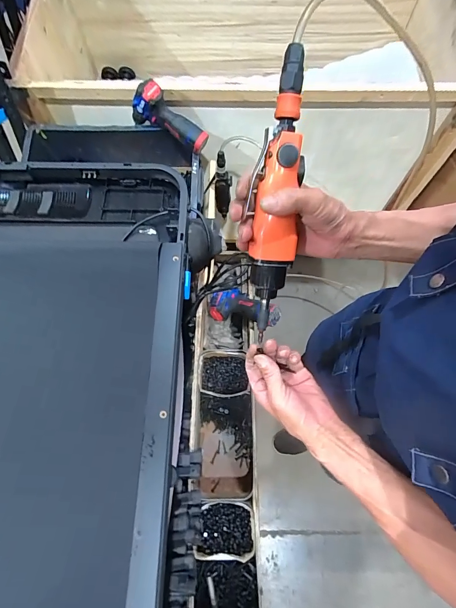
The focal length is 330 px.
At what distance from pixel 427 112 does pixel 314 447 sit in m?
0.992

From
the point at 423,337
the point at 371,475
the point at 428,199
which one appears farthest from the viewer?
the point at 428,199

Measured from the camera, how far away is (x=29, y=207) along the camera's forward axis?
65.5cm

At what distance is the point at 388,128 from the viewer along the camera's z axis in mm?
968

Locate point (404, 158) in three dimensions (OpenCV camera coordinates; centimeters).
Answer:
(57.4, -47.3, 106.0)

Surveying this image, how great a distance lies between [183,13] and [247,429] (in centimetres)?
142.2

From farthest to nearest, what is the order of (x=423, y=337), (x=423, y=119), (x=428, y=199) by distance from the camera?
(x=428, y=199), (x=423, y=119), (x=423, y=337)

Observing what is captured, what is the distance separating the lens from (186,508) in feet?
2.004

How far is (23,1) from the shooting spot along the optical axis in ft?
3.174

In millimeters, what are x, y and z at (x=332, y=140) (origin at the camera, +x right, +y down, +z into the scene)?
(321, -501, 1002)

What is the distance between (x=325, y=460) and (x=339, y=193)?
1.030 m

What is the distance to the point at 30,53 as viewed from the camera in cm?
89.0

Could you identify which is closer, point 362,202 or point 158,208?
point 158,208

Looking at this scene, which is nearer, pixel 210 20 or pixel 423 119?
pixel 423 119

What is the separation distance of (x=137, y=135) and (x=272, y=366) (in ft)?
2.600

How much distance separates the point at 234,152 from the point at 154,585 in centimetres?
105.8

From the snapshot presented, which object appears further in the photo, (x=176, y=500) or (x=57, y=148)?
(x=57, y=148)

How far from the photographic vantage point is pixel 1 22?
987 mm

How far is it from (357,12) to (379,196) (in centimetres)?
64.4

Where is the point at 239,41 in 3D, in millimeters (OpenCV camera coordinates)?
(45, -1011, 1257)

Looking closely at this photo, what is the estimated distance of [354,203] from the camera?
3.974 ft

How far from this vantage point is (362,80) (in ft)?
4.424

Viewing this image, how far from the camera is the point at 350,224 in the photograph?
361 mm
